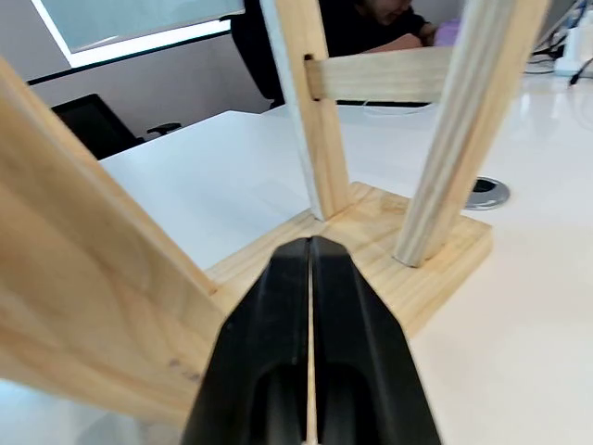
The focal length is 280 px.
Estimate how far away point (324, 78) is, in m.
0.19
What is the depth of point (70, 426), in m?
0.17
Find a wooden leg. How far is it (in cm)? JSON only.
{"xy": [293, 22], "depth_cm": 18.3}
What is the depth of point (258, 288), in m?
0.07
